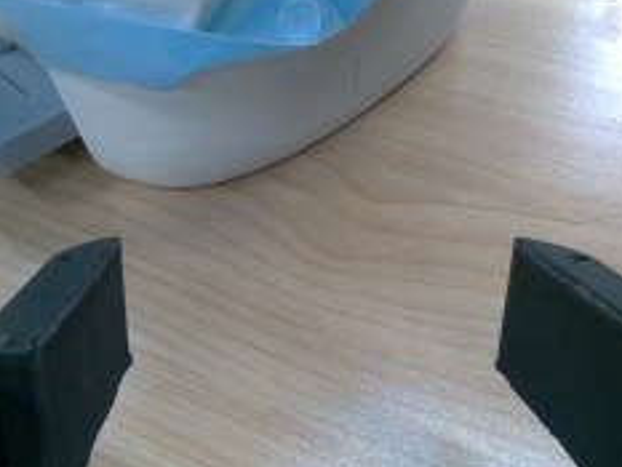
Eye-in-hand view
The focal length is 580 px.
Input: What is the true 3D distance from point (x=4, y=452) to the pale blue bag @ (x=140, y=36)? Answer in a sentence.
Output: I'd say 3.6 in.
Input: What is the true 3D distance from point (x=527, y=22) to point (x=617, y=105)? Answer in a sentence.
Output: I'd say 2.2 in.
Input: What is the true 3D distance from point (x=286, y=350) to point (x=492, y=430)? Answer in a sentence.
Output: I'd say 2.0 in.
Input: What is the true 3D distance from point (x=145, y=153) to point (x=140, y=286)? Answer in a sentence.
Output: I'd say 1.5 in.
